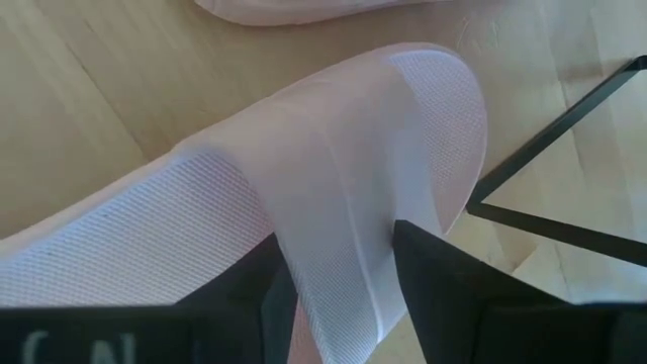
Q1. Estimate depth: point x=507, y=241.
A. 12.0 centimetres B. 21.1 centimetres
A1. B

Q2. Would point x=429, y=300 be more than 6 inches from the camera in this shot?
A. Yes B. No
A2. B

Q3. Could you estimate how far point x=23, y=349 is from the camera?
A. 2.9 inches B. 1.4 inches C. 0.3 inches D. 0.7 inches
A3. B

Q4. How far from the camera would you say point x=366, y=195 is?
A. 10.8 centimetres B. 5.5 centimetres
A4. A

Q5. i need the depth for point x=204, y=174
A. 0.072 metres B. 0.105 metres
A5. B

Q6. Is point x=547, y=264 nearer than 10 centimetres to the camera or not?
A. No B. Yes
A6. A

